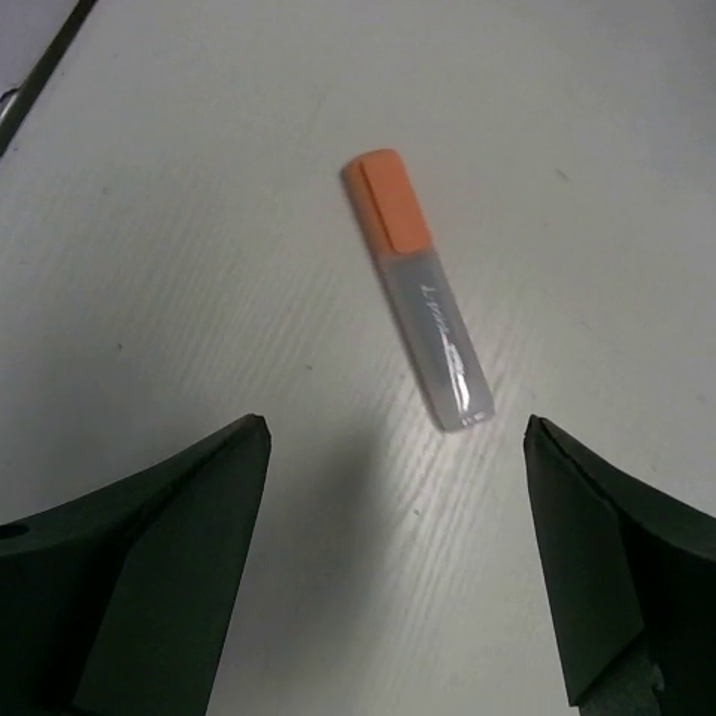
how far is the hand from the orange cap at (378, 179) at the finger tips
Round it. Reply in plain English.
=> The gap between the jaw tips and the orange cap at (378, 179) is about 12 centimeters.
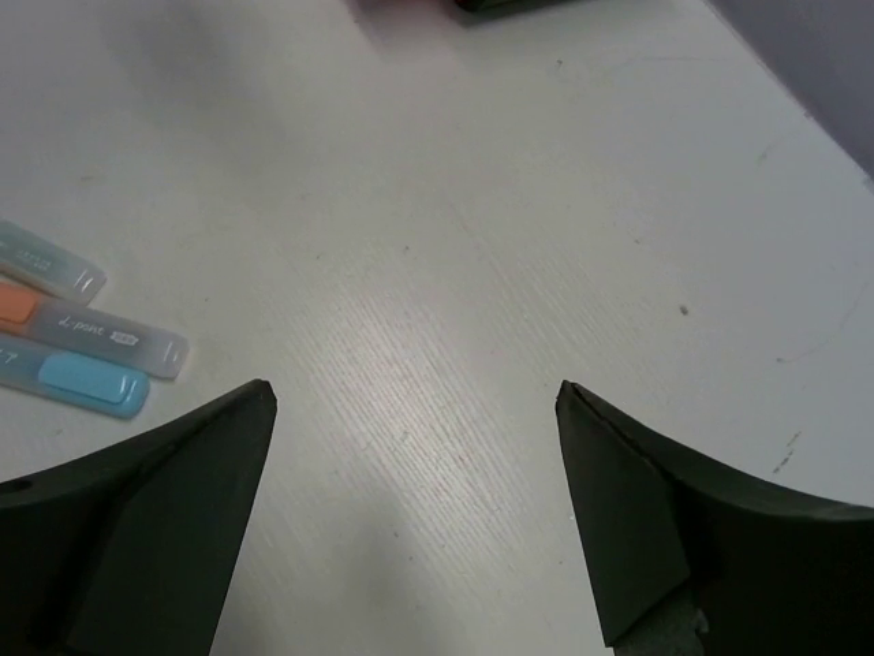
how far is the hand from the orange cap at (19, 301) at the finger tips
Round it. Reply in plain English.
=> The gap between the jaw tips and the orange cap at (19, 301) is about 23 centimeters.
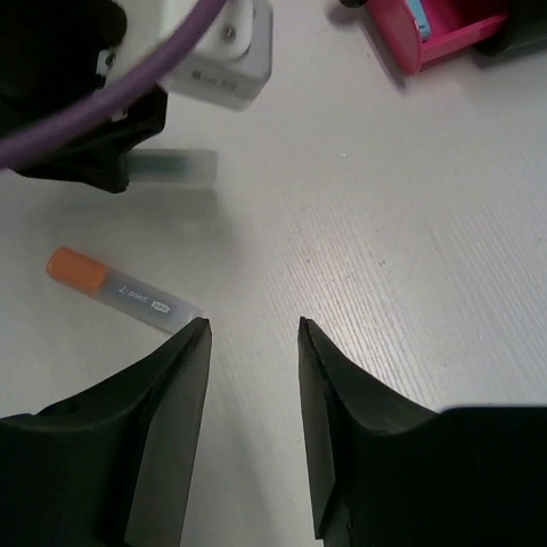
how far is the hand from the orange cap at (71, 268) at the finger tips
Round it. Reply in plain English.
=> The gap between the jaw tips and the orange cap at (71, 268) is about 21 centimeters.
